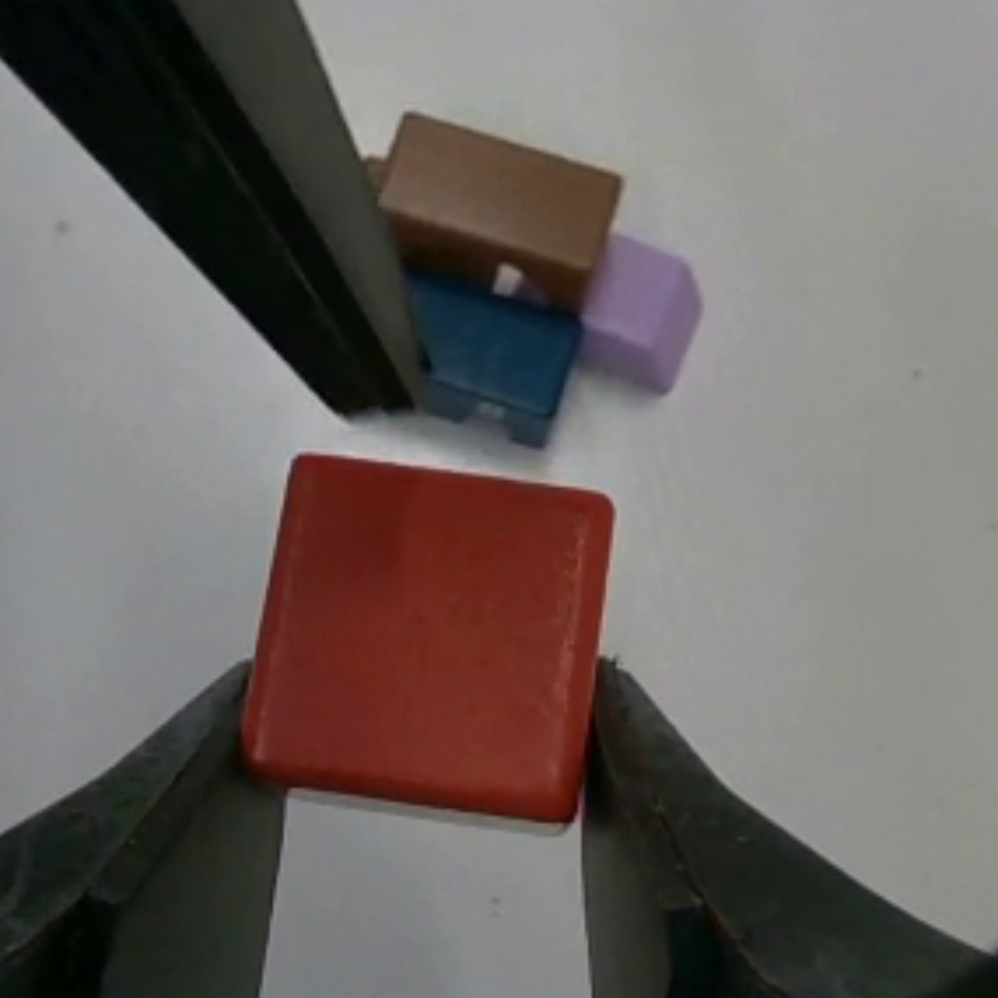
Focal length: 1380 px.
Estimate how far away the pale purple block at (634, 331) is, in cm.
37.4
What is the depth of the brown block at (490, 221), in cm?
34.7
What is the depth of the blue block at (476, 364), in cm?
37.2
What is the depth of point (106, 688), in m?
0.366
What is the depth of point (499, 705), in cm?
11.9
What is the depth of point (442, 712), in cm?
11.9
